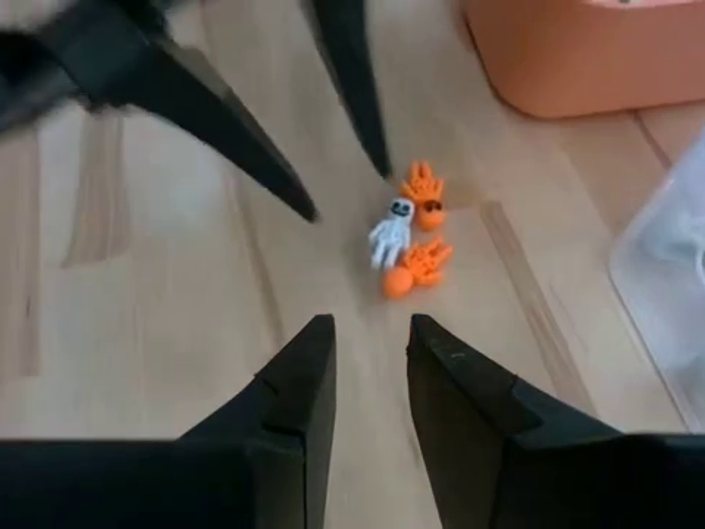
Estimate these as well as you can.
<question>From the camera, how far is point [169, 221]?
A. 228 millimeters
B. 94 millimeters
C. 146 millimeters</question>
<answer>A</answer>
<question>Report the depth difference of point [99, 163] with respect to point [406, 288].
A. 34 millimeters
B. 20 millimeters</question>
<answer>A</answer>
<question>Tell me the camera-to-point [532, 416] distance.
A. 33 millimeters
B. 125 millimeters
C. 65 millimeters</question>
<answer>C</answer>
